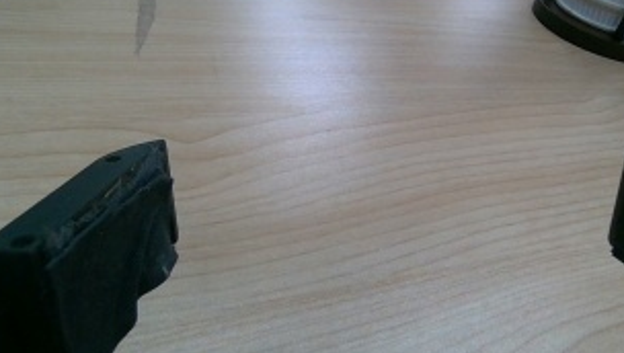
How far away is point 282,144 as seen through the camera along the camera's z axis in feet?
0.60

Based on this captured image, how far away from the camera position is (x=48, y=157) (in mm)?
166

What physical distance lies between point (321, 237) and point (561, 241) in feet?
0.30

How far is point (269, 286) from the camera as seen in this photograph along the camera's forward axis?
139mm

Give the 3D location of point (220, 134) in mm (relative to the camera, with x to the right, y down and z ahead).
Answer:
(-37, -17, 185)

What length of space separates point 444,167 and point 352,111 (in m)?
0.05

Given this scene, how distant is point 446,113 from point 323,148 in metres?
0.07

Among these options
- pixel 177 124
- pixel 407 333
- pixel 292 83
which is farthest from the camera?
pixel 292 83

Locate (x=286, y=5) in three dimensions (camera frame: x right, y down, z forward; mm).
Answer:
(-16, -108, 277)

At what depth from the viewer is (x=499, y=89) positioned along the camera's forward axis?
0.773 feet

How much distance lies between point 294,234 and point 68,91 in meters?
0.12

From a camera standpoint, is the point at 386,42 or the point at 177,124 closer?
the point at 177,124

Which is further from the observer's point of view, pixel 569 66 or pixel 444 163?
pixel 569 66

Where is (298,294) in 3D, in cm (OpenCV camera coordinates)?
(-0.4, 3.6, 13.8)

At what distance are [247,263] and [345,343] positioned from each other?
39mm

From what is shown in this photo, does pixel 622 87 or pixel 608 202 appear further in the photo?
pixel 622 87

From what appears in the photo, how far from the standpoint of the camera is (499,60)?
259 millimetres

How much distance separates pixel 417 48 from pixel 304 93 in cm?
8.8

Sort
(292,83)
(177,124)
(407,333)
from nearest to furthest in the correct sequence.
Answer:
(407,333) < (177,124) < (292,83)

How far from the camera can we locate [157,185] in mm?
81

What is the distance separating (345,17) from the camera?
0.28 m

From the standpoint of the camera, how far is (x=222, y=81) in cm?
21.1

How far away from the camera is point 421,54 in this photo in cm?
25.2
